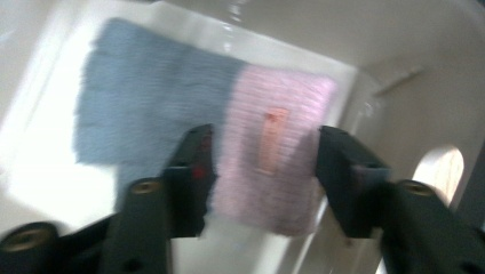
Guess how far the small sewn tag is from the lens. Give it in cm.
I'd say 12.8 cm.
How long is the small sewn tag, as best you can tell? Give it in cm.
About 3.4 cm.
